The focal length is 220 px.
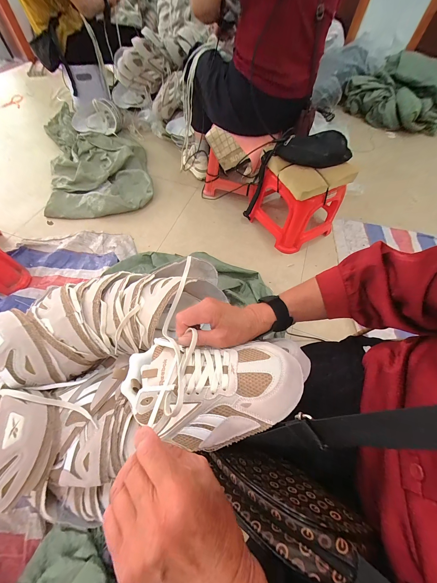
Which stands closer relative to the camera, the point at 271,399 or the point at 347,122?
the point at 271,399

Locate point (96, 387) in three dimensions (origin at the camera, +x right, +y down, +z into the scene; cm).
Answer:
(-21.4, 16.8, 38.5)

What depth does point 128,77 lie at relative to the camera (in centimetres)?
118.0

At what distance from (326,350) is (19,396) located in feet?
1.50

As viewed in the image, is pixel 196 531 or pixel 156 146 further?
pixel 156 146

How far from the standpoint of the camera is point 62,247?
0.92m

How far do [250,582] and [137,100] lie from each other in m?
2.06

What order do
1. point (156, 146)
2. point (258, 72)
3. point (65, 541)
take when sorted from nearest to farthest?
point (65, 541)
point (258, 72)
point (156, 146)

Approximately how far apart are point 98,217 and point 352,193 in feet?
4.16

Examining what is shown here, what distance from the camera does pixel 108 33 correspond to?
1.41m

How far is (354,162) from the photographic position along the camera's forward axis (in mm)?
1259

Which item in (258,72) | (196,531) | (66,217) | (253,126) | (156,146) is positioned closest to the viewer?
(196,531)

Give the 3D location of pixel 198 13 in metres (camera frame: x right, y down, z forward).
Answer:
(-0.072, -1.017, 0.807)

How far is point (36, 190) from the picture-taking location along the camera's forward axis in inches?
47.44

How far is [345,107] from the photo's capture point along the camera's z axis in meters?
1.41

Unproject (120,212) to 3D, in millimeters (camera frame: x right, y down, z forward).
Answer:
(-459, -370, 1031)

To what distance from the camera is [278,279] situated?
0.92 m

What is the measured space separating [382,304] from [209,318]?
235 millimetres

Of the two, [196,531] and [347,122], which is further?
[347,122]

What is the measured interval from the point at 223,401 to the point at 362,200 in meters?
1.33

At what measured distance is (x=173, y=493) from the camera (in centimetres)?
14.8

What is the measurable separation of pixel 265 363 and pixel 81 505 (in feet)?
1.55

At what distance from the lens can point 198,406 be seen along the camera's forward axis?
0.27m
